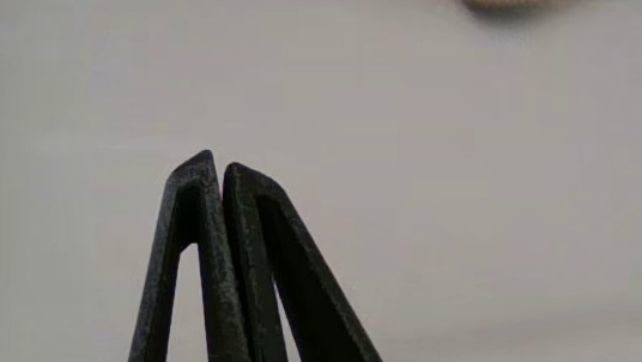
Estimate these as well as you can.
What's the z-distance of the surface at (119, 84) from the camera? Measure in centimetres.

26.9 centimetres.

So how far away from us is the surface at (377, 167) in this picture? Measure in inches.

10.3 inches.

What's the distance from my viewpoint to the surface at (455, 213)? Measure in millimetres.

254 millimetres.

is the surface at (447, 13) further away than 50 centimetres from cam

No.

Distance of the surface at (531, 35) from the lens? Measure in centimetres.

30.8 centimetres.

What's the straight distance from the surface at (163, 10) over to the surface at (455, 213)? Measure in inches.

5.3 inches.

